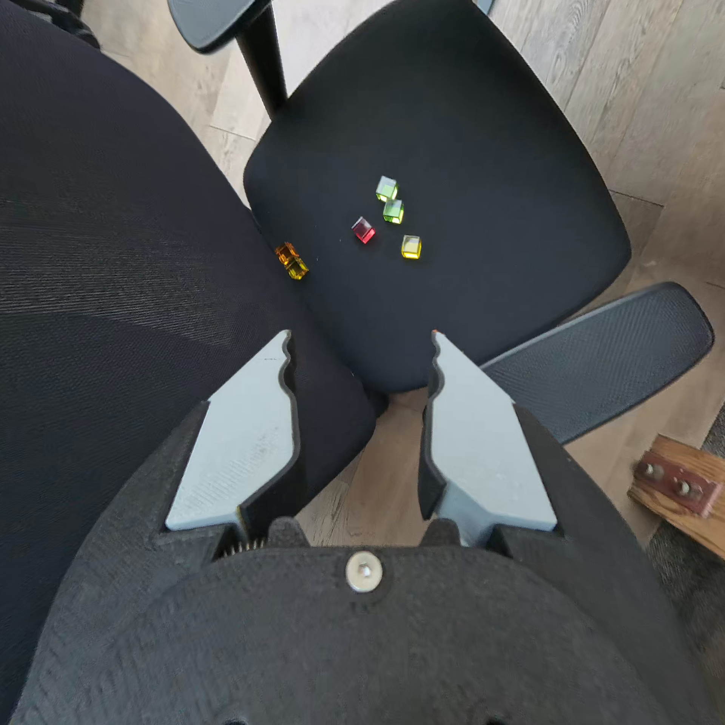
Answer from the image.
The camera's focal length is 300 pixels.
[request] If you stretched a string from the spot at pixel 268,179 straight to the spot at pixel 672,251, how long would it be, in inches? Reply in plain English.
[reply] The actual distance between the spot at pixel 268,179 and the spot at pixel 672,251 is close to 40.2 in.
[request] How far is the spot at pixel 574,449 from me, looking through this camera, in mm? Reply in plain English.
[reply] Relative to the camera, the spot at pixel 574,449 sits at a depth of 869 mm.
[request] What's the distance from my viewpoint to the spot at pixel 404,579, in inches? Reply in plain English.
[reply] From the lens, the spot at pixel 404,579 is about 1.9 in away.
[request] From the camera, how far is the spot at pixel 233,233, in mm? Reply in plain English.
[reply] The depth of the spot at pixel 233,233 is 322 mm.
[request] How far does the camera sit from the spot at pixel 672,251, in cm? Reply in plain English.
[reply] The distance between the lens and the spot at pixel 672,251 is 80.4 cm.
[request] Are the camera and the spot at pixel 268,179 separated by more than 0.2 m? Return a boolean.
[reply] true
